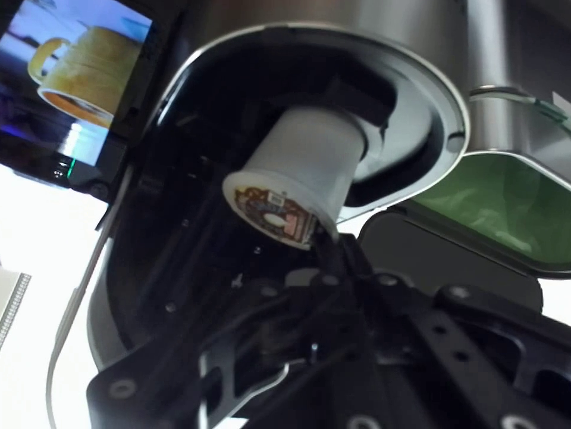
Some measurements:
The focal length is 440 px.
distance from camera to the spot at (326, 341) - 9.4 cm
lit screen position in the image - (65, 77)
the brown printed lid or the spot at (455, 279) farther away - The spot at (455, 279)
